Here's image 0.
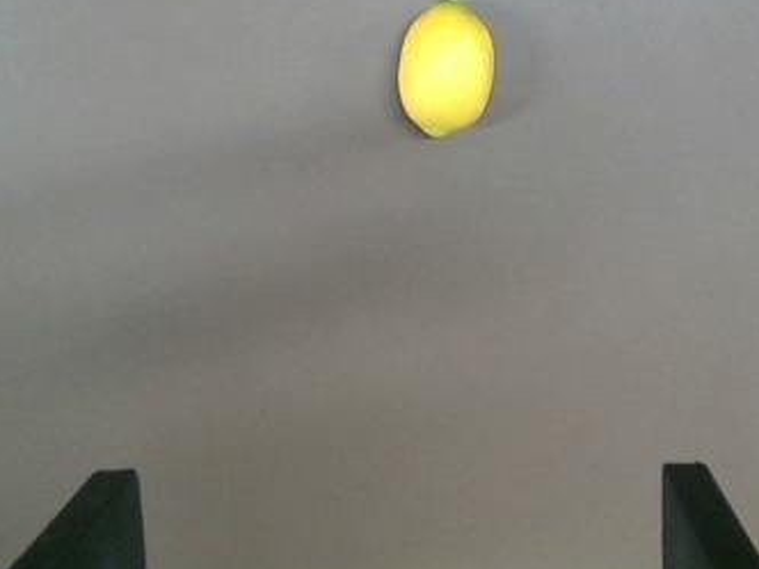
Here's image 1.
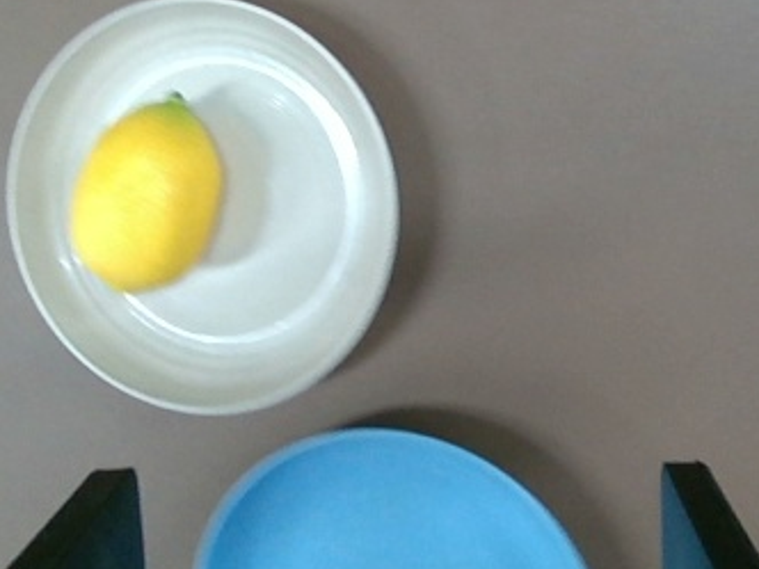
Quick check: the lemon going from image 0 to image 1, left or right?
left

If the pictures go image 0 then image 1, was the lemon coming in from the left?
no

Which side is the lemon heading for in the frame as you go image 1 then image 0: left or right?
right

